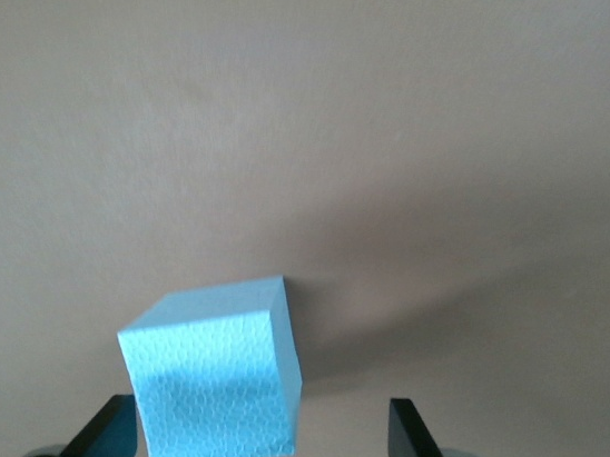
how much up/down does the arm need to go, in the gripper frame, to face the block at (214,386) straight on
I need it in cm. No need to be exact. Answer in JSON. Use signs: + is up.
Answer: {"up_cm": 1}
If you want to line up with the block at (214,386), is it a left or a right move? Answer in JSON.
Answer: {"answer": "left"}
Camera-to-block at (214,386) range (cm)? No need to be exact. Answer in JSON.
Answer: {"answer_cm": 16}
